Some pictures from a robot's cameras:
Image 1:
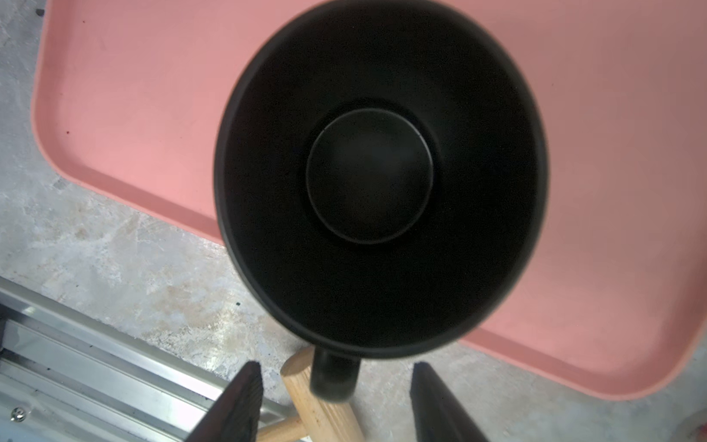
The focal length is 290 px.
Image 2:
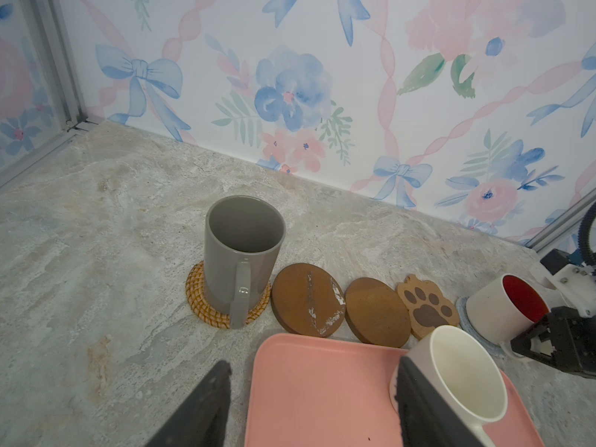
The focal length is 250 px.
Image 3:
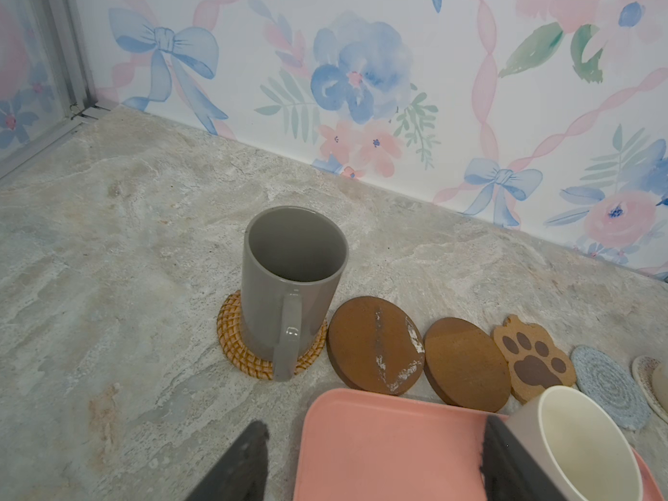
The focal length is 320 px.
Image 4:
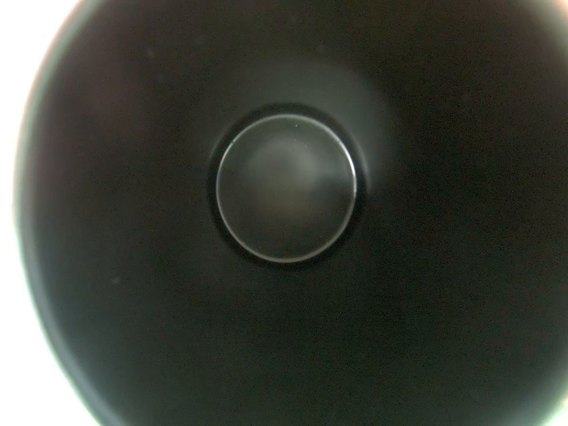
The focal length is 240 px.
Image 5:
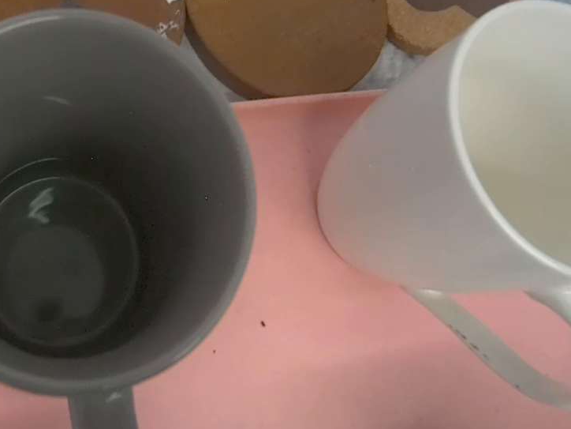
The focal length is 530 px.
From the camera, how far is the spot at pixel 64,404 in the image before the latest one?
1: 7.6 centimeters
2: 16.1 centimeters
2
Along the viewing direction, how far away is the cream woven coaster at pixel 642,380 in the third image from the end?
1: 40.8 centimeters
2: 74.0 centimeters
1
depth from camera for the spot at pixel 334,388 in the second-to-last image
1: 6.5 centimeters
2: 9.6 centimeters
1
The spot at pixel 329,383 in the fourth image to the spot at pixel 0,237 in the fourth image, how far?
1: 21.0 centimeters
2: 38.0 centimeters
1
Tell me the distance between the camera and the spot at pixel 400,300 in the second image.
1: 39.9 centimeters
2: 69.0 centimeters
1
